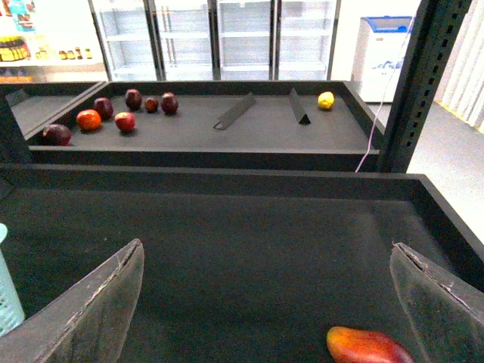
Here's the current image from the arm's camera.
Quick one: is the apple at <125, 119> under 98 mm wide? yep
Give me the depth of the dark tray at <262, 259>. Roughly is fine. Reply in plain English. Maybe 628 mm.
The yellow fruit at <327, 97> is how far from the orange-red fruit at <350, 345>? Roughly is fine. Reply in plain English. My estimate is 1071 mm.
